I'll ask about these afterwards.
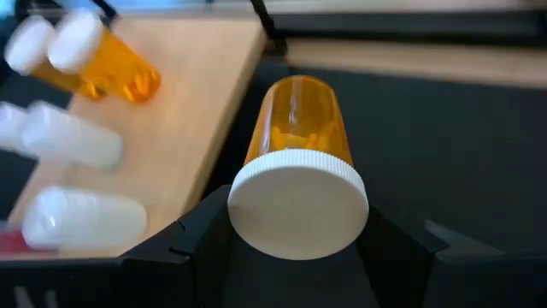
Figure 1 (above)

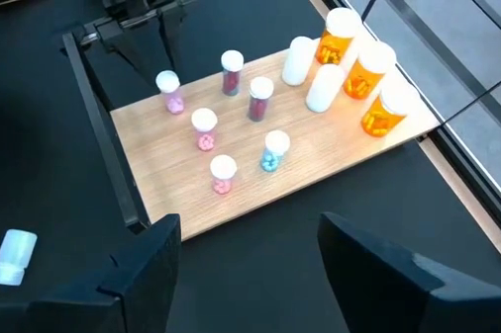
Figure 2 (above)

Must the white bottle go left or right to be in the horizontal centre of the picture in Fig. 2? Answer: Left.
